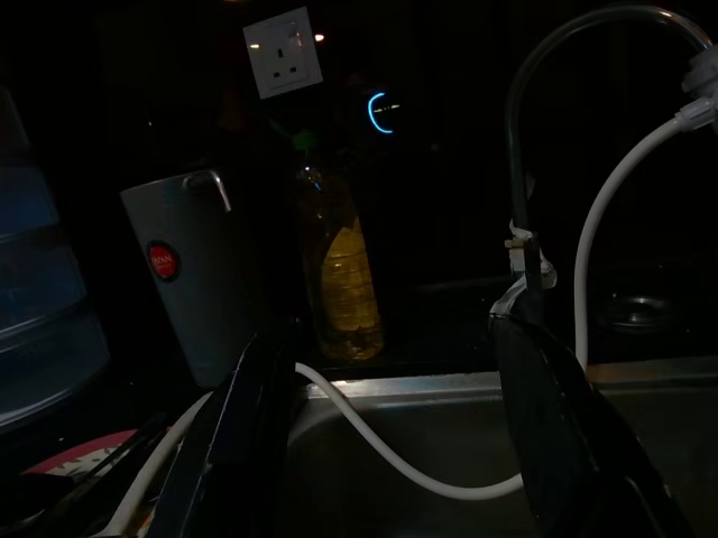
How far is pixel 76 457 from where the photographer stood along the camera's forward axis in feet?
1.353

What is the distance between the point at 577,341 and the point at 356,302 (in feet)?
0.758

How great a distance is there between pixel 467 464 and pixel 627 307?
0.235m

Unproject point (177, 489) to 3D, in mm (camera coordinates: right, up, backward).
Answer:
(-25, -32, -62)

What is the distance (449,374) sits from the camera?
1.543ft

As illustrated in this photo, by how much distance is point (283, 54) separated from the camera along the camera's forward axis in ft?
1.717

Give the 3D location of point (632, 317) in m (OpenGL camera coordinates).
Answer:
(0.280, -0.063, -0.463)

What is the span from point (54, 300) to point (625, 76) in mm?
697

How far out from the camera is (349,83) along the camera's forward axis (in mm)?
522

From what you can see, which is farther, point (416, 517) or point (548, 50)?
point (416, 517)

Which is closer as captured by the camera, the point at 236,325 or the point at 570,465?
the point at 570,465

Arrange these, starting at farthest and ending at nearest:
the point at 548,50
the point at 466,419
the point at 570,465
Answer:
the point at 466,419
the point at 548,50
the point at 570,465

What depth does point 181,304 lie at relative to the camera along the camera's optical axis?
491mm

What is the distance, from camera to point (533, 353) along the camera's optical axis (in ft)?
0.276

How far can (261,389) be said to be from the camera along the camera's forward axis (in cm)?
7.6

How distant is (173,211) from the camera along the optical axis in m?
0.464

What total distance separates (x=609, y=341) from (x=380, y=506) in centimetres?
28.8

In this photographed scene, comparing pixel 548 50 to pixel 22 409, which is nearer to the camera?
pixel 548 50

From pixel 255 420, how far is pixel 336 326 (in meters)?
0.471

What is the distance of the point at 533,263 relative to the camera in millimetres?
427

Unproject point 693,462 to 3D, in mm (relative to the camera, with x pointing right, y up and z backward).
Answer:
(299, -185, -403)

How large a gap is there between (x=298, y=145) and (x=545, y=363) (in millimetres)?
439

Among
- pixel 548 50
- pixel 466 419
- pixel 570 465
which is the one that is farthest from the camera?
pixel 466 419
